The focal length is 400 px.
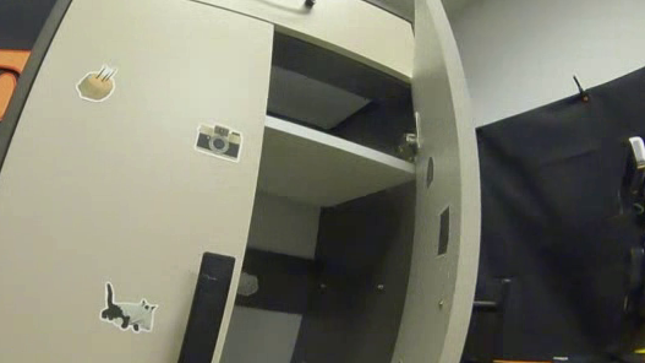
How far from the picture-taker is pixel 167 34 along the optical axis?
404 mm

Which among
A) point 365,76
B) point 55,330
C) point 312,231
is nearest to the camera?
point 55,330

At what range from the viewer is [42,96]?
308mm

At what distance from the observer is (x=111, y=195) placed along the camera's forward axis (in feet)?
1.07

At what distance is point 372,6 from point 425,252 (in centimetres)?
44.7

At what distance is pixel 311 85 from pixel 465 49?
6.165 ft

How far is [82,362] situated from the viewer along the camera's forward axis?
0.27m

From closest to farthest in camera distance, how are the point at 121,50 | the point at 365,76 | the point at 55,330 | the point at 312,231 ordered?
1. the point at 55,330
2. the point at 121,50
3. the point at 365,76
4. the point at 312,231

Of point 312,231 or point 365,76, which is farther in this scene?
point 312,231

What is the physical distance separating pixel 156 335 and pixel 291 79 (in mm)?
507

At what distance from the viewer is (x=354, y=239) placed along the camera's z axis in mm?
681

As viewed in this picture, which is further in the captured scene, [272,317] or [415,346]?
[272,317]

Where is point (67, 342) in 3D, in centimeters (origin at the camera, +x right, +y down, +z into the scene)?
(-21.5, 17.2, 27.1)

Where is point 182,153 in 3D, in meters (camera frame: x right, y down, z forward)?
(-0.139, -0.032, 0.374)

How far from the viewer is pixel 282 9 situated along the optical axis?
509 mm

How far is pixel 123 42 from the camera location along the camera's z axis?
1.222 feet

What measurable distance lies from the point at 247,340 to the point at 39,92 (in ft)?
2.03

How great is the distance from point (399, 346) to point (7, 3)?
3.852 feet

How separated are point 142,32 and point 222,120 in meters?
0.15

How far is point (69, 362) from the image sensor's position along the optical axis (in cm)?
26.7

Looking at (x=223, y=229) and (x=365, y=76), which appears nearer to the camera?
(x=223, y=229)

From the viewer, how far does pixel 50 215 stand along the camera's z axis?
0.946 ft

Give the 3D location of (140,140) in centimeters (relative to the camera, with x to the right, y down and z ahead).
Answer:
(-17.8, -4.8, 35.4)
